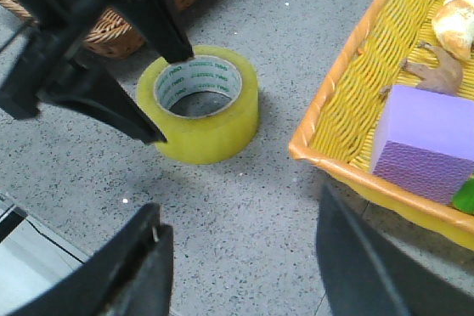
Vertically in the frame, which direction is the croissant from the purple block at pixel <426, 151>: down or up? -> Up.
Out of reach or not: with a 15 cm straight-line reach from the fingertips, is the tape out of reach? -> Yes.
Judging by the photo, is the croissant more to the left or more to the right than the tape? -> Right.
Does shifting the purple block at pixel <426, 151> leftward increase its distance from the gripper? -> No.
